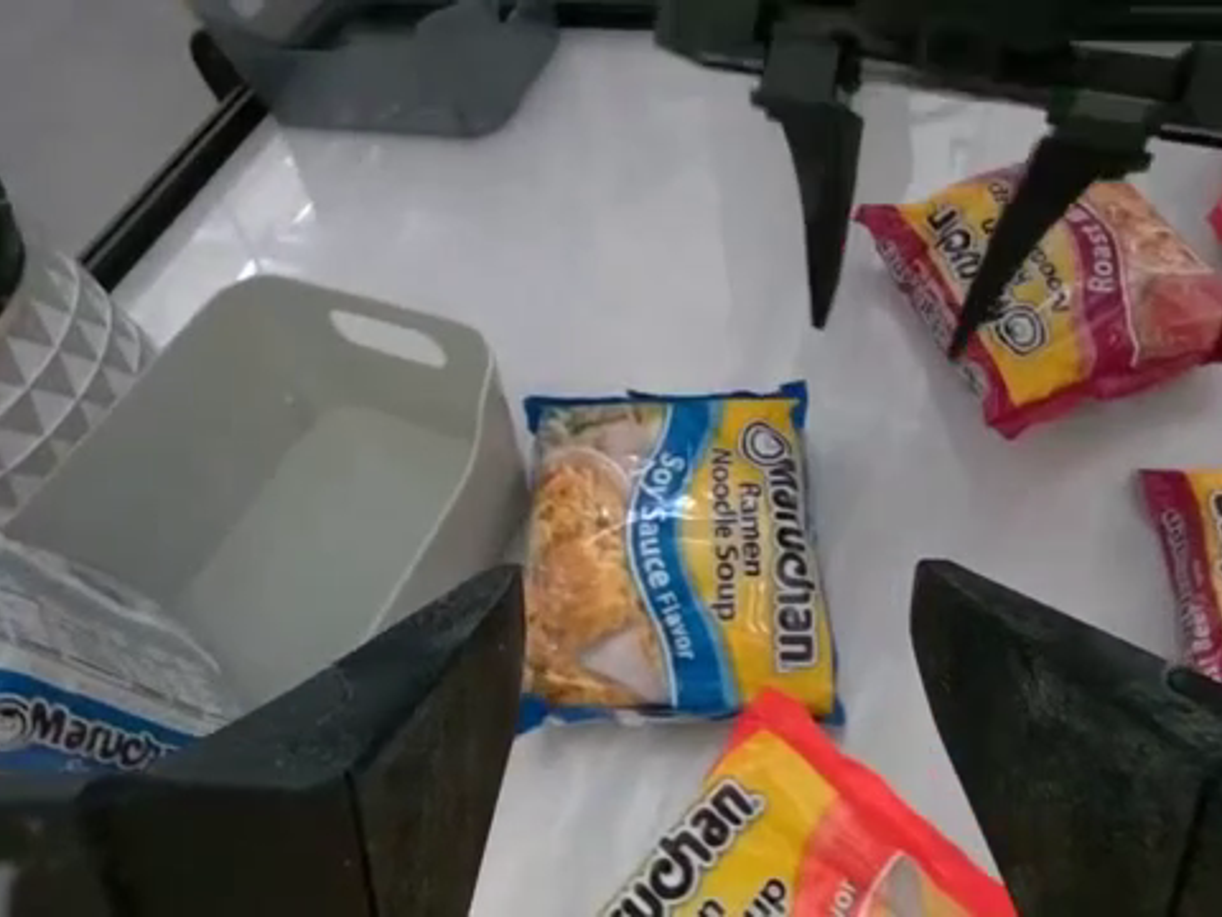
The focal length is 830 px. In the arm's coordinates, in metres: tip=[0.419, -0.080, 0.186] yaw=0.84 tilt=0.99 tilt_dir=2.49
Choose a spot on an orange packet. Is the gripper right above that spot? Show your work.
Orange packet: pixel (808, 816)
Going straight down, the gripper lands at: (750, 857)
Error right in the picture ≈ 0.017 m
Error up in the picture ≈ 0.011 m
Picture right, in the arm's axes = (cos(yaw), sin(yaw)) = (cos(0.84), sin(0.84)) = (0.667, 0.745)
Picture up, in the arm's axes = (-sin(yaw), cos(yaw)) = (-0.745, 0.667)
Move = error right · picture right + error up · picture up = 0.017 · (0.667, 0.745) + 0.011 · (-0.745, 0.667) = (0.003, 0.020) m
Target = tip + move = (0.419, -0.080) + (0.003, 0.020) = (0.422, -0.060) m
Distance to move = √(0.003² + 0.020²) = 0.02022 m
Lined up (within 0.02 m)? 0.02022 ≥ 0.02, so no
